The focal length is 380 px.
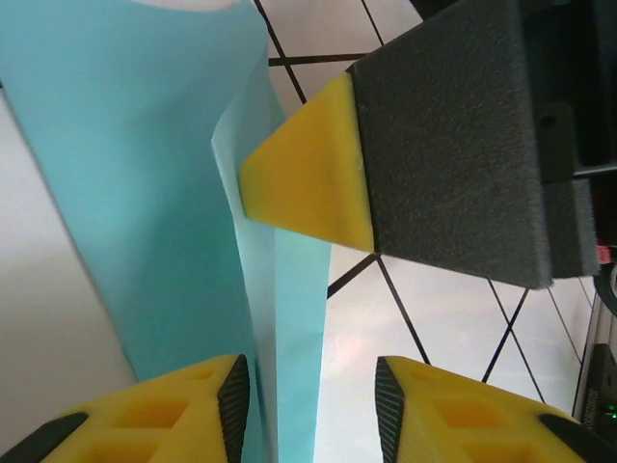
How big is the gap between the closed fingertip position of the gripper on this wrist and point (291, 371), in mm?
44

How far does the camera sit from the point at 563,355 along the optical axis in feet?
1.041

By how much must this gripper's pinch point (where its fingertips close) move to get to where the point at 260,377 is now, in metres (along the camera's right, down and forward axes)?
(-0.016, 0.013, 0.031)

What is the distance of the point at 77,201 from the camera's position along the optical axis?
103mm

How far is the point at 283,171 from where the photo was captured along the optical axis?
88mm

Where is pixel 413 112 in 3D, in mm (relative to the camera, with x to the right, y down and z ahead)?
(19, -22, 68)

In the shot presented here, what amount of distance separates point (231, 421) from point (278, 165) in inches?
2.25

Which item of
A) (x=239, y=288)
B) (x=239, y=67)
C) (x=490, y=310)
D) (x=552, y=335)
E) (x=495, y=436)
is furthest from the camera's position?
(x=552, y=335)

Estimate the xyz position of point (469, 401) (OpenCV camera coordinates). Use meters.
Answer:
(0.031, 0.032, 0.071)

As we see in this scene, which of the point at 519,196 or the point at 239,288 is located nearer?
the point at 519,196

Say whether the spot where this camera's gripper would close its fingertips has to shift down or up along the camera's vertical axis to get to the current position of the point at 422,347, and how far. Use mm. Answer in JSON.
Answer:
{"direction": "down", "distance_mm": 22}

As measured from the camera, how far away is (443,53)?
0.066m

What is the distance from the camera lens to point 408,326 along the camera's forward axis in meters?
0.185

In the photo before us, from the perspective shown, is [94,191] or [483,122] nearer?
[483,122]

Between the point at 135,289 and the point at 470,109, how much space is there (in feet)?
0.312

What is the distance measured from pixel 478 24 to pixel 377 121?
2.2 cm

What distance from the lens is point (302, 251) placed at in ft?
0.502

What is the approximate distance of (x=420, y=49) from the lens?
6.7 cm

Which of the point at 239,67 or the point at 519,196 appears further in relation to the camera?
the point at 239,67

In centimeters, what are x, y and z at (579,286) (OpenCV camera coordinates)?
(29.1, 5.7, 40.2)

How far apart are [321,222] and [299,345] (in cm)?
7.3

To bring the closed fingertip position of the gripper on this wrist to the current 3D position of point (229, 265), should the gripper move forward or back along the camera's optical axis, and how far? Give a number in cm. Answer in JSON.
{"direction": "forward", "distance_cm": 3.6}

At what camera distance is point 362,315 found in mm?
166

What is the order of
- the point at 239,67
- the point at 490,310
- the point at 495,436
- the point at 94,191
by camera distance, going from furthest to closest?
1. the point at 490,310
2. the point at 239,67
3. the point at 94,191
4. the point at 495,436

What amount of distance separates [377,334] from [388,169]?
114mm

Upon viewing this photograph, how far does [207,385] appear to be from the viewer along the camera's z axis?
7.4 cm

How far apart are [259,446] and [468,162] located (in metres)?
0.104
